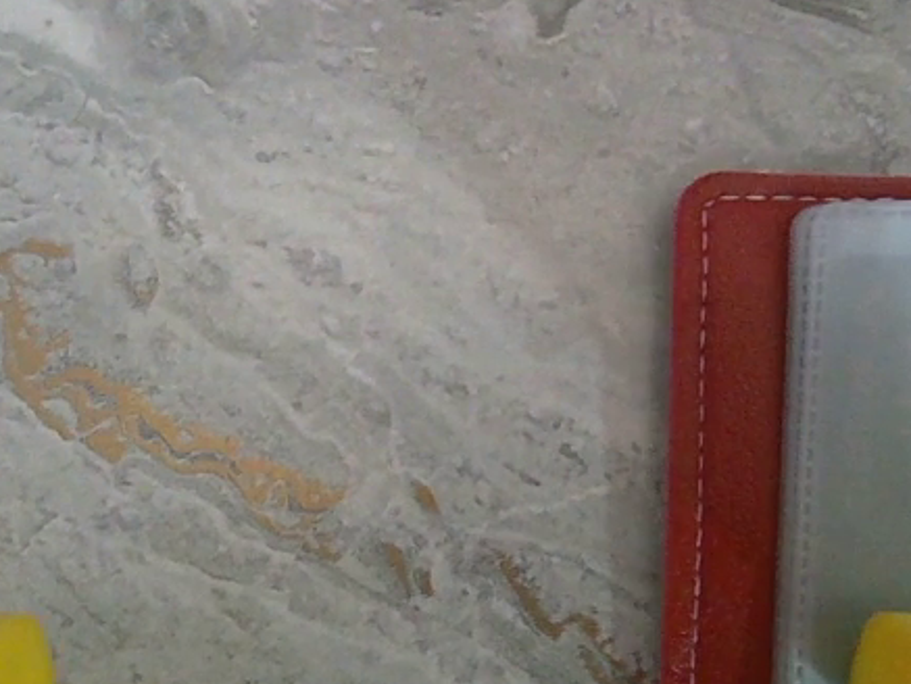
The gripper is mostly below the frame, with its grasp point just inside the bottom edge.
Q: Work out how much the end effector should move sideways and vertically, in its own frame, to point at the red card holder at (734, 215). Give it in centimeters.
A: right by 3.5 and up by 4.4
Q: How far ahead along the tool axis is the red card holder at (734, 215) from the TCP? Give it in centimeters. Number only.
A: 3.0
